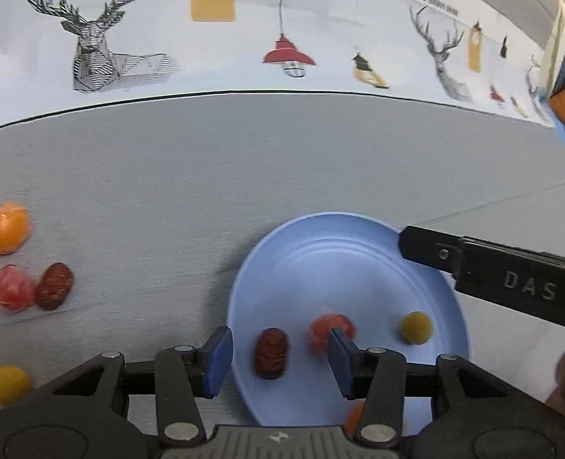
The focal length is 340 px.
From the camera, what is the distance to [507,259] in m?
0.106

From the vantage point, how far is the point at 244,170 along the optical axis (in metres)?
0.295

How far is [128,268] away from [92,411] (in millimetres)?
167

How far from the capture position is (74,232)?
21.4cm

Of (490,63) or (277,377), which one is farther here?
(490,63)

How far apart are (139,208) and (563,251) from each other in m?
0.636

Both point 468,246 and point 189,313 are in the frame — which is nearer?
point 468,246

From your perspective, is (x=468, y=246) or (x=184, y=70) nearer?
(x=468, y=246)

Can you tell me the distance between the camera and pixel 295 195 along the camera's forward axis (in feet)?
0.977

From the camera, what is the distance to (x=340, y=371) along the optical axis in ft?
0.343

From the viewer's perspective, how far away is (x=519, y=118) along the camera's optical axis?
0.721 metres

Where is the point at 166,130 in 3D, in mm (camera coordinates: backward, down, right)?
(-294, -95, -109)

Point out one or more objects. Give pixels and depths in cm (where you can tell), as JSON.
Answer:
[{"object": "date", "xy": [271, 352], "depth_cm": 19.7}, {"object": "wrapped round fruit", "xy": [327, 328]}, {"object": "cloth-covered table", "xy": [247, 156], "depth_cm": 30.6}, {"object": "plate", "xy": [336, 245], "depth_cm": 26.8}, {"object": "small round fruit", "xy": [414, 325], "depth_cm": 23.7}]

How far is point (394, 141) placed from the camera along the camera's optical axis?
40.0cm

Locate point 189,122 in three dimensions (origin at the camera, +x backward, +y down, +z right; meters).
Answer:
(-0.309, -0.107, -0.091)

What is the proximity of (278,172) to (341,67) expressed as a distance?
0.258 m

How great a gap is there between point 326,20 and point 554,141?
89.7 centimetres

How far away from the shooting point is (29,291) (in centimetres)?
16.5
